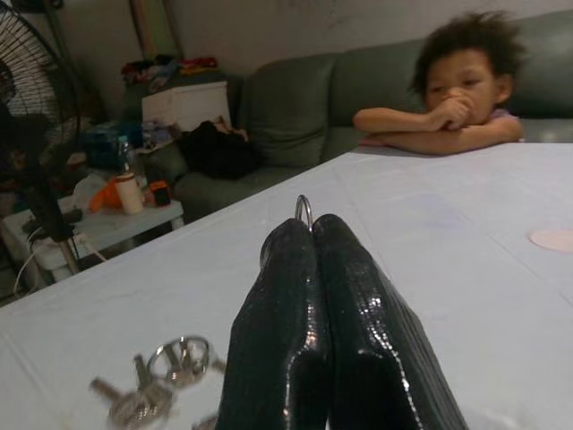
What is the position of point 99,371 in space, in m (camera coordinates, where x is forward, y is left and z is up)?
(0.252, 0.132, -0.114)

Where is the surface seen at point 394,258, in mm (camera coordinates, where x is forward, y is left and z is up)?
(351, -103, -48)

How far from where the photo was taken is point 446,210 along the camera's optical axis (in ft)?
1.44

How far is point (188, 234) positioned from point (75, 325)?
17.6cm

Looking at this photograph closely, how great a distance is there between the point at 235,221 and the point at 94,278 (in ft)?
0.58

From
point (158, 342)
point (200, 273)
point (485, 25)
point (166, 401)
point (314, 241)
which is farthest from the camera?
point (485, 25)

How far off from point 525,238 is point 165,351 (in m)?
0.34

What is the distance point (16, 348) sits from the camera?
28.6 cm

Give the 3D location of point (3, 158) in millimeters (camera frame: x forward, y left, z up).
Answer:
(819, 647, 114)

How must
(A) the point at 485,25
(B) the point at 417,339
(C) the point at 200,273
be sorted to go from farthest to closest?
(A) the point at 485,25 → (C) the point at 200,273 → (B) the point at 417,339

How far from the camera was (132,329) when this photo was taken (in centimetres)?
29.3

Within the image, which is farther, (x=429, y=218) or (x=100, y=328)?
(x=429, y=218)

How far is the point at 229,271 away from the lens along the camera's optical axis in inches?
14.19

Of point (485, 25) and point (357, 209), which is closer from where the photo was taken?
point (357, 209)

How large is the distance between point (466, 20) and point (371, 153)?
0.30 m

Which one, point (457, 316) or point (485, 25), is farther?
point (485, 25)

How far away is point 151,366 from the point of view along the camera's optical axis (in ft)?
0.82

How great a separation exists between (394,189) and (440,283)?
0.791 feet

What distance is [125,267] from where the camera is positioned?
0.39m

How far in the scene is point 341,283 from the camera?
0.07 metres

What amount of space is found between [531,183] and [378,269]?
0.52 m

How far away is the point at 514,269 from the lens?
31.1 centimetres

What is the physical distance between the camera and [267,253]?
85 mm
